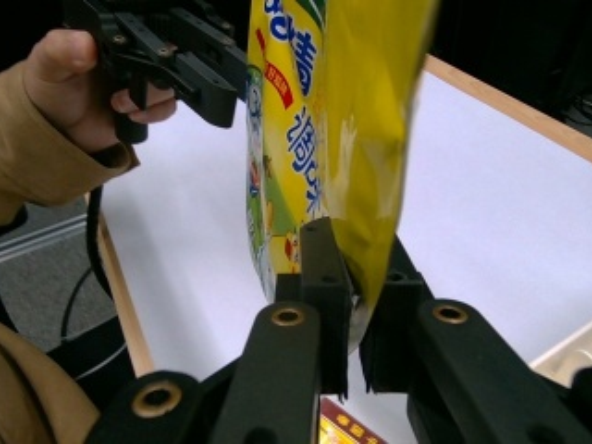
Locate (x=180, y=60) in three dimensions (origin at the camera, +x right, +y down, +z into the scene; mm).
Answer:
(-60, -85, 212)

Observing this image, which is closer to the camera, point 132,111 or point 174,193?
point 132,111

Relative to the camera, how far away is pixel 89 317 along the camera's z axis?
1.155 metres

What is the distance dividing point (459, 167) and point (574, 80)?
61.48 inches

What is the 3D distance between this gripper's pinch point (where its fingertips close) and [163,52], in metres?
0.160

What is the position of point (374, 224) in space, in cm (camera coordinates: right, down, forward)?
(1.4, 0.0, 7.1)

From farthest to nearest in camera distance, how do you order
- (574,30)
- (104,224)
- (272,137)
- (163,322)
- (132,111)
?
(574,30) → (104,224) → (163,322) → (132,111) → (272,137)

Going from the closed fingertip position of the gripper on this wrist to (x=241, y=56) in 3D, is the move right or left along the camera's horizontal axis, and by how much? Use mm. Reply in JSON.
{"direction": "left", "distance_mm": 43}

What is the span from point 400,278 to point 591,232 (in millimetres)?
405

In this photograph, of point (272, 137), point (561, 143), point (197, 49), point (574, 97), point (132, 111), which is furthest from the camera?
point (574, 97)

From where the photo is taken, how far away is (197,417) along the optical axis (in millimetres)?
53

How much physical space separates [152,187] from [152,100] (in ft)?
0.650

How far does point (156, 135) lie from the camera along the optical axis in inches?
21.16

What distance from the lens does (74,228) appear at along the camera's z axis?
1.400 m

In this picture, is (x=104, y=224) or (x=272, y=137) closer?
(x=272, y=137)

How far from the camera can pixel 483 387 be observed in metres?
0.052

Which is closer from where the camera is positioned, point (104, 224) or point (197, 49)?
point (197, 49)

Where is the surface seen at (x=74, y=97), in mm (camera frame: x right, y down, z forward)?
(-159, -90, 293)

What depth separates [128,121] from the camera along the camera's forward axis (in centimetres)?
31.2

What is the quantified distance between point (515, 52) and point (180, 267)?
5.304ft

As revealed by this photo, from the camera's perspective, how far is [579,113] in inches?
66.10

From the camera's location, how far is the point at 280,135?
0.477 feet

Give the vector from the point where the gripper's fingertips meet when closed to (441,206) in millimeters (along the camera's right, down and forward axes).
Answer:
(140, -23, 306)

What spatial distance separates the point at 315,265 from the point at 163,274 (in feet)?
1.075

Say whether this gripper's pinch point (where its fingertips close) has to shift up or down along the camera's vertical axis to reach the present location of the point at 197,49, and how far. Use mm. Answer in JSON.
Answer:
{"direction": "up", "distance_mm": 113}

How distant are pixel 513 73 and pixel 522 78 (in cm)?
4.6

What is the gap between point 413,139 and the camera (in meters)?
0.501
